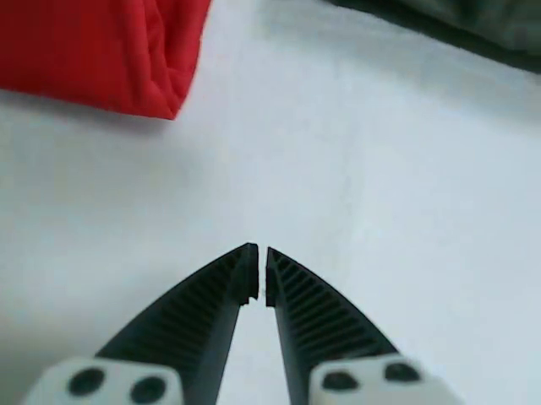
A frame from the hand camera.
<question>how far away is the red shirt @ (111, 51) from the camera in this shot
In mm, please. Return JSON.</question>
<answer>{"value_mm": 142}</answer>
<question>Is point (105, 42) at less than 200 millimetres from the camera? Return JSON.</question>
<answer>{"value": true}</answer>
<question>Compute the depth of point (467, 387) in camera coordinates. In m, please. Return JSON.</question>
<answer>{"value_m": 0.197}</answer>
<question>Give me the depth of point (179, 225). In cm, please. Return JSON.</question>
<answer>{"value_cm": 17.0}</answer>
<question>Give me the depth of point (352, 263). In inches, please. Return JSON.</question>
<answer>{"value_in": 7.2}</answer>
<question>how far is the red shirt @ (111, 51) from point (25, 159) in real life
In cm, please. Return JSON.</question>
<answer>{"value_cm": 6.0}</answer>
